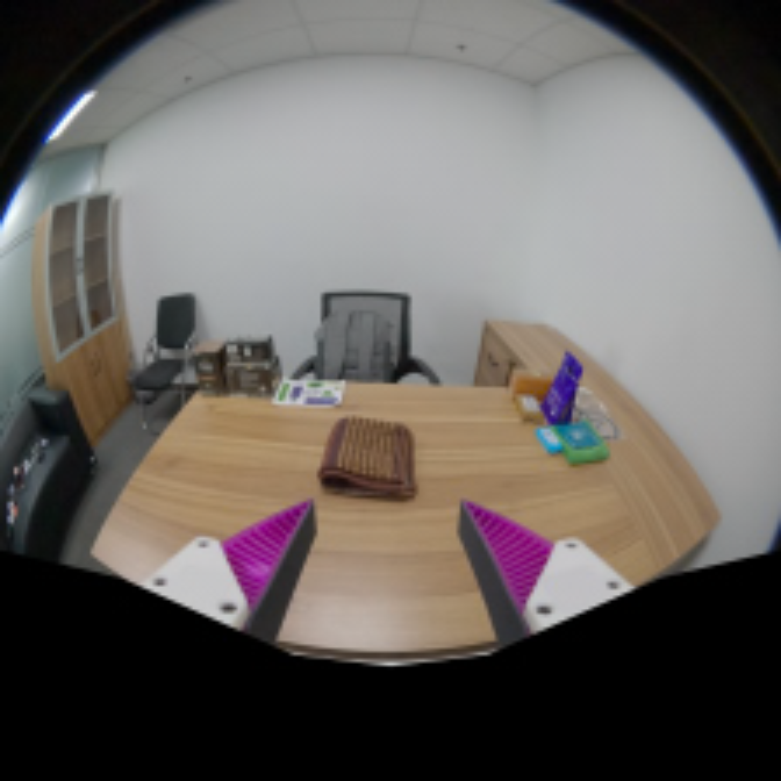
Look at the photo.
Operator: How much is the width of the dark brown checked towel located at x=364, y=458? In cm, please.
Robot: roughly 17 cm
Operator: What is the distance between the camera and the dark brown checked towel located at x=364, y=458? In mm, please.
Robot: roughly 573 mm
